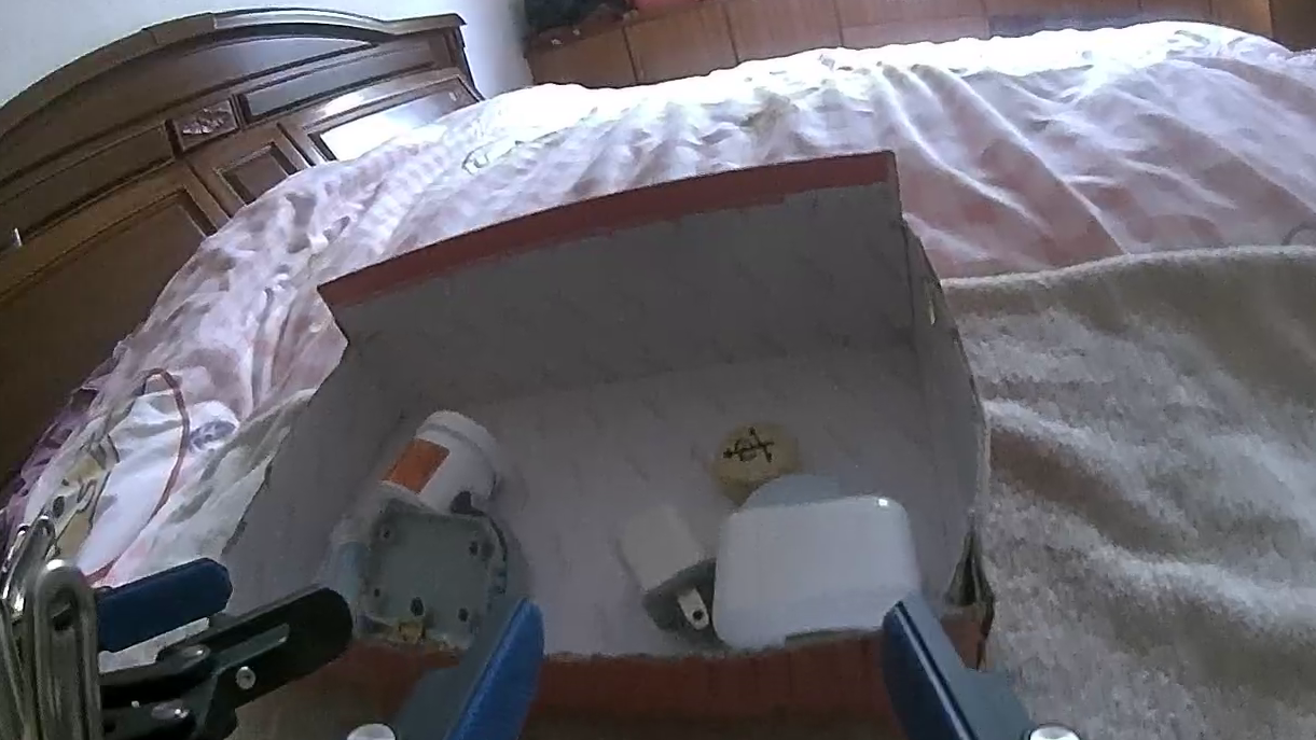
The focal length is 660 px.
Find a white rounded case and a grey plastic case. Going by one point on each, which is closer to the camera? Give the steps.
White rounded case: pixel (817, 576), depth: about 16.5 cm
Grey plastic case: pixel (429, 576), depth: about 21.8 cm
Compare the depths: 16.5 < 21.8
Closer: white rounded case
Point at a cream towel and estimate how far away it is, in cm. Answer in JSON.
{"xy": [1221, 479], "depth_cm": 17.9}
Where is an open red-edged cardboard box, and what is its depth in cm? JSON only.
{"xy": [628, 285], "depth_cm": 27.0}
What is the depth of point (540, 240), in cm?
25.9
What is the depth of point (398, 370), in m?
0.319
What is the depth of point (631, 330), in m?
0.287
